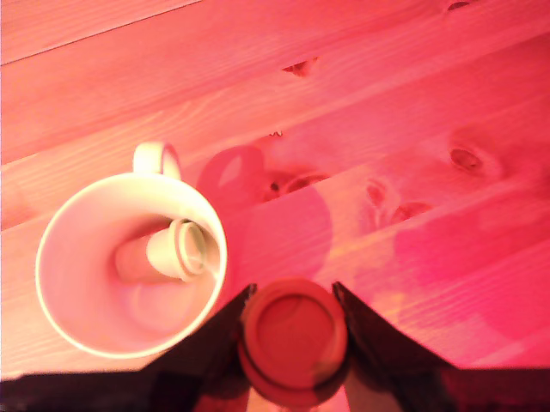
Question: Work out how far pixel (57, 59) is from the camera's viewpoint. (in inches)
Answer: About 11.6 in

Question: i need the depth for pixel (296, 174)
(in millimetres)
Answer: About 266 mm

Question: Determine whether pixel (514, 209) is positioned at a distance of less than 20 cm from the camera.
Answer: Nope

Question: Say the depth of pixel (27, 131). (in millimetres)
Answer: About 276 mm

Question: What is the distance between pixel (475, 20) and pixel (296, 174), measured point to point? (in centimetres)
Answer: About 19.1 cm

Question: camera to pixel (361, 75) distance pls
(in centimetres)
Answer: About 28.9 cm

